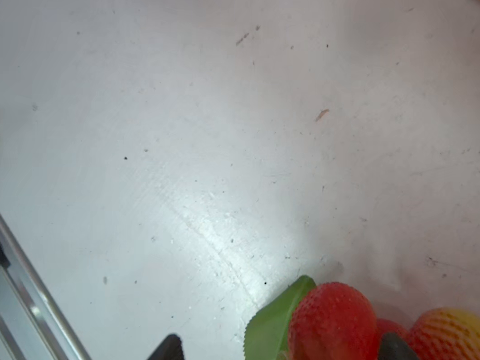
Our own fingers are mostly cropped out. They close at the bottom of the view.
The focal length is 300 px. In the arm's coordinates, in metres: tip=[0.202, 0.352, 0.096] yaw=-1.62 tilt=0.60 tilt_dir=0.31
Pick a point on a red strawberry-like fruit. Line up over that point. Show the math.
Red strawberry-like fruit: at (325, 341)
Where the gripper would land: (294, 310)
Gap right in the picture ~ 0.012 m
Gap up in the picture ~ -0.008 m
Picture right, in the arm's axes = (cos(yaw), sin(yaw)) = (cos(-1.62), sin(-1.62)) = (-0.049, -0.999)
Picture up, in the arm's axes = (-sin(yaw), cos(yaw)) = (0.999, -0.049)
Move = gap right * picture right + gap up * picture up = 0.012 * (-0.049, -0.999) + (-0.008) * (0.999, -0.049) = (-0.009, -0.012) m
Target = tip + move = (0.202, 0.352) + (-0.009, -0.012) = (0.193, 0.340) m
Distance to move = sqrt((-0.009)**2 + (-0.012)**2) = 0.015 m
Lined up before the move (within 0.02 m)? 0.015 < 0.02, so yes
